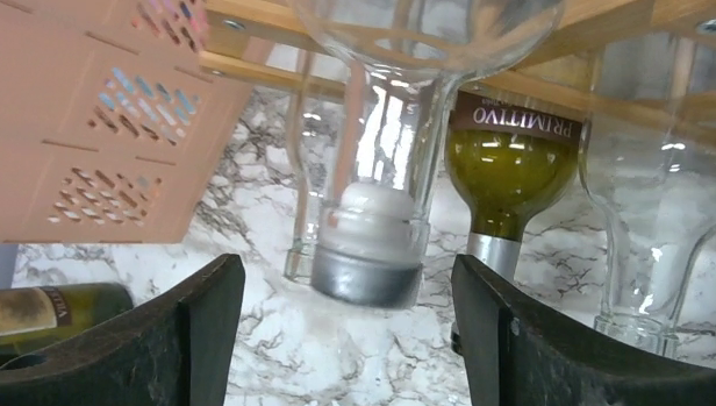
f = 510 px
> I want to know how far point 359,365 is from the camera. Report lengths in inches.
15.9 inches.
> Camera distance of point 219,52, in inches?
10.8 inches.
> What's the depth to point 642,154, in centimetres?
19.0 centimetres.
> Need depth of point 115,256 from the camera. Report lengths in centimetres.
55.1 centimetres.
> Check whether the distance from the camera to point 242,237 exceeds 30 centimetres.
Yes.
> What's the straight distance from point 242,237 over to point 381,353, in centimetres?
16.9 centimetres.
